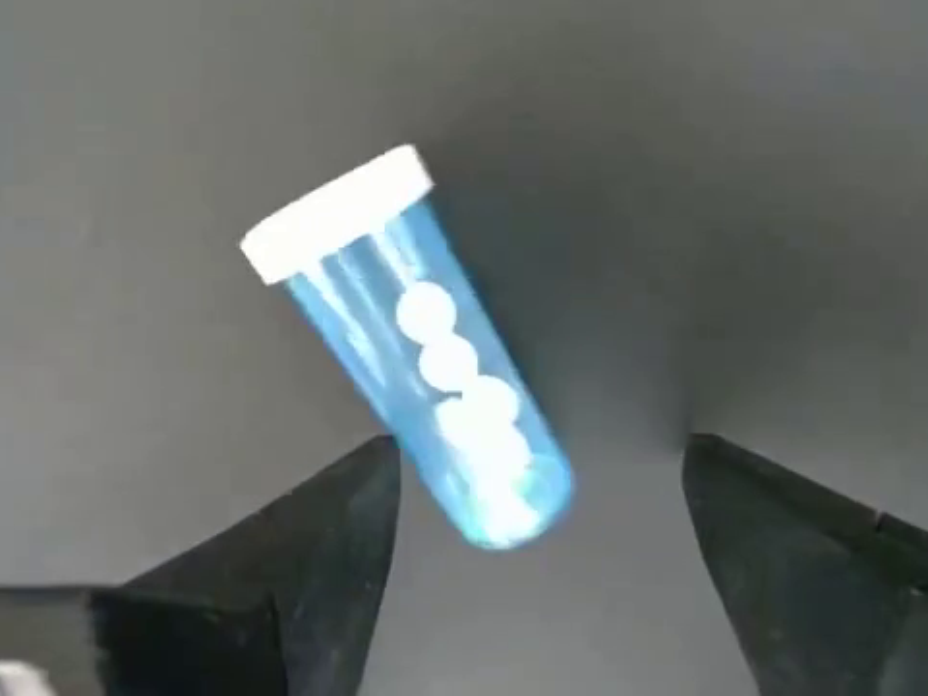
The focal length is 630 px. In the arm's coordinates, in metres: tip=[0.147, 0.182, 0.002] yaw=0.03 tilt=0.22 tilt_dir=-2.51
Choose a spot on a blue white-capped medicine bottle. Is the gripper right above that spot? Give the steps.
Blue white-capped medicine bottle: pixel (422, 358)
Going straight down, the gripper lands at: (540, 457)
Error right in the picture ≈ -0.017 m
Error up in the picture ≈ 0.024 m
Picture right, in the arm's axes = (cos(yaw), sin(yaw)) = (cos(0.03), sin(0.03)) = (1.000, 0.030)
Picture up, in the arm's axes = (-sin(yaw), cos(yaw)) = (-0.030, 1.000)
Move = error right * picture right + error up * picture up = -0.017 * (1.000, 0.030) + 0.024 * (-0.030, 1.000) = (-0.018, 0.023) m
Target = tip + move = (0.147, 0.182) + (-0.018, 0.023) = (0.129, 0.205) m
Length of the move = sqrt((-0.018)^2 + 0.023^2) = 0.029 m
Lined up (within 0.02 m)? 0.029 >= 0.02, so no
